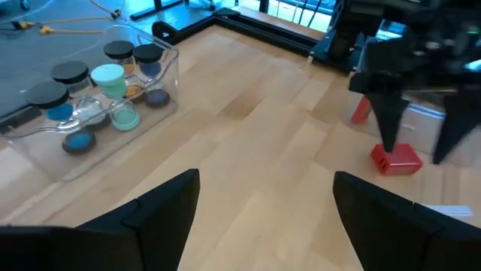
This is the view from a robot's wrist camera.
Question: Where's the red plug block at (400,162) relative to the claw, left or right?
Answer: right

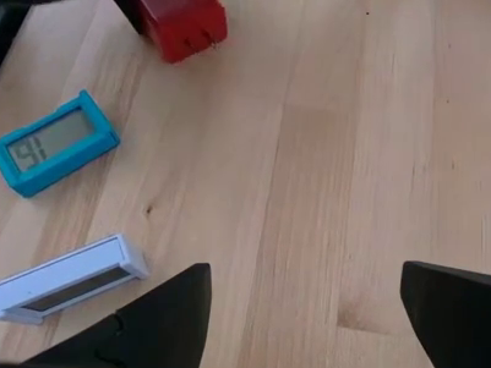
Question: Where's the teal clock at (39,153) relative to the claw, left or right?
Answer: left

